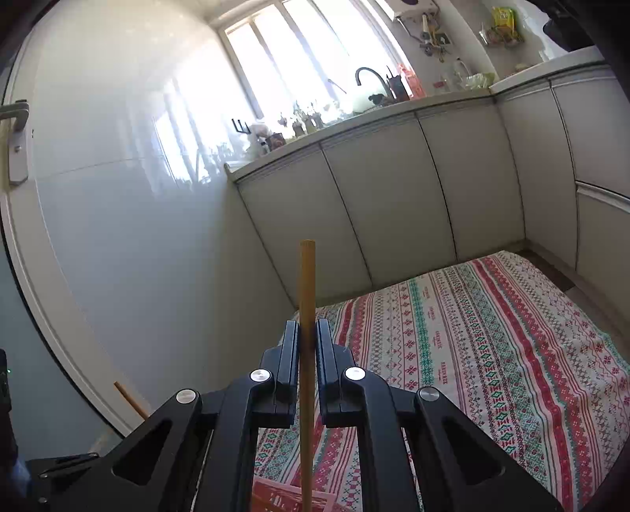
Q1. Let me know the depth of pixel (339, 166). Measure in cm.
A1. Its depth is about 87.9 centimeters.

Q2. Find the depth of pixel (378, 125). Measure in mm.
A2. The camera is 780 millimeters from pixel (378, 125).

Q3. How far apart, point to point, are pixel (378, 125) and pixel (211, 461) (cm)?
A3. roughly 98.6 centimeters

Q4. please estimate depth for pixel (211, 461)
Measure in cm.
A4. Maybe 4.1 centimeters.

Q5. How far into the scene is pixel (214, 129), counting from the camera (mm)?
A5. I'd say 930 millimeters.

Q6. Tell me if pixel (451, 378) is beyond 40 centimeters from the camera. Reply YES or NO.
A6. NO

